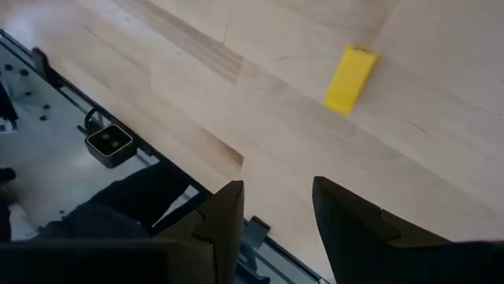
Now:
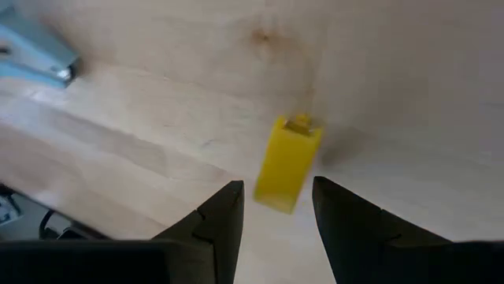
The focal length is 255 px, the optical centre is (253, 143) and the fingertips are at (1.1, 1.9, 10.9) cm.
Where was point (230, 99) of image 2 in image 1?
[316, 25]
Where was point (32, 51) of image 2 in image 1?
out of view
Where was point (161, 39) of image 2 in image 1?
out of view
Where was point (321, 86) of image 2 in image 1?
[387, 27]
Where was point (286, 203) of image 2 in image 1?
[346, 106]
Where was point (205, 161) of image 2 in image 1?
[274, 73]
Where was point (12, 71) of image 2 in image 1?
out of view
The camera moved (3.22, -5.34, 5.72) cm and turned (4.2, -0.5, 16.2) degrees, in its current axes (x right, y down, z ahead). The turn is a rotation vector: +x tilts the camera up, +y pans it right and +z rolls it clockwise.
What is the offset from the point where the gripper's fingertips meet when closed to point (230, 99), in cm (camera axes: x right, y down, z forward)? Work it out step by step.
Match in image 1: (316, 25)
Lens distortion: small
With the camera's turn undone = (316, 25) rotated by (-4.2, 0.5, -16.2) degrees = (284, 34)
Parallax in y = 34 - 99 = -65 px
Pixels from centre = 34 - 143 = -109 px
Depth = (focal length * move down - pixels from centre * move ahead) / parallax = (255 * (-5.34) - (-109) * 5.72) / (-65) = (-1361.7 - (-623.48)) / (-65) = -738.22 / (-65) = 11.4 cm
Right of the camera = (x - centre x) * depth / focal length = (230 - 253) * 11.4 / 255 = -1.0 cm
Down from the camera = (y - centre y) * depth / focal length = (99 - 143) * 11.4 / 255 = -2.0 cm
From the fingertips = (right, down, depth) - fingertips = (-1.0, -2.0, 11.4) - (1.1, 1.9, 10.9) = (-2.1, -3.9, 0.5) cm
Would the fingertips close on that exact spot? no
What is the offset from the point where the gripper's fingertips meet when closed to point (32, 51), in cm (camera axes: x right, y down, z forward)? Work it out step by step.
Match in image 1: out of view, so can't triangulate
Estimated depth ~ 12.2 cm
Right of the camera ~ -10.7 cm
Down from the camera ~ -4.5 cm
From the fingertips = (right, down, depth) - fingertips = (-10.7, -4.5, 12.2) - (1.1, 1.9, 10.9) = (-11.8, -6.4, 1.3) cm
Would the fingertips close on that exact spot? no
